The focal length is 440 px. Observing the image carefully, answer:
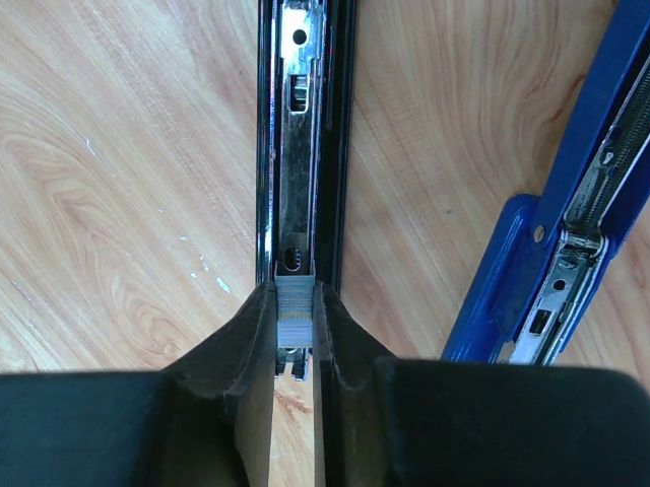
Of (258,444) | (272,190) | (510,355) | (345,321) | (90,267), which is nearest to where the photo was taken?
(258,444)

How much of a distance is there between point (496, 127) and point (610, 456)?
144mm

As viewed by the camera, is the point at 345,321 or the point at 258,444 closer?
the point at 258,444

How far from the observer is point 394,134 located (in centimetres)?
16.1

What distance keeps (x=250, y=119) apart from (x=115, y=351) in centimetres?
13.8

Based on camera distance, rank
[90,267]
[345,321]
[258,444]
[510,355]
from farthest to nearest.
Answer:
[90,267] → [510,355] → [345,321] → [258,444]

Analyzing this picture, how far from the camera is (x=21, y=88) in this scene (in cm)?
16.0

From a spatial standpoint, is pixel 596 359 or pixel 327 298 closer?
pixel 327 298

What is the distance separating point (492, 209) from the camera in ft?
0.56

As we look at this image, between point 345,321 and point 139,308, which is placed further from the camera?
point 139,308

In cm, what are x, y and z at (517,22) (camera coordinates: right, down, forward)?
(6.2, -7.1, 14.4)

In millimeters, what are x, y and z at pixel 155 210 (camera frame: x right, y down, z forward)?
(-71, -14, 179)

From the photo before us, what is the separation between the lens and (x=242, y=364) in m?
0.08

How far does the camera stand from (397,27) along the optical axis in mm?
146

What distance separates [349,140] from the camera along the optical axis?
16.0 cm

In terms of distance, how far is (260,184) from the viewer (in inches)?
6.53

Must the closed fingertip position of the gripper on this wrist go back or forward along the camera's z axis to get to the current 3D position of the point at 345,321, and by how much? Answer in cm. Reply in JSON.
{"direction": "back", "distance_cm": 4.3}

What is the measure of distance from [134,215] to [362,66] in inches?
4.33

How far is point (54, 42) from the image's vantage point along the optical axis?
5.98 inches

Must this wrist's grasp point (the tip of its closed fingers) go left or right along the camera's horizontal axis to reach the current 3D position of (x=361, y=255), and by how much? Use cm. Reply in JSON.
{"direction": "right", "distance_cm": 3.2}

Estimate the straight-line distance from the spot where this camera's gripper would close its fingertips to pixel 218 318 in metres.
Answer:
0.06

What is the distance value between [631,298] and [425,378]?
189mm

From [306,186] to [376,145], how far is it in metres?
0.04

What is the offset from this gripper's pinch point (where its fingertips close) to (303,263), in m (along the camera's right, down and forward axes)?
(0.010, -0.010, 0.002)

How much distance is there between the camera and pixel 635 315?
187 millimetres

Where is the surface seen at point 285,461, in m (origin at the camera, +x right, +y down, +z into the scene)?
(-0.022, 0.120, 0.239)

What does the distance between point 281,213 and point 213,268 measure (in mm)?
58
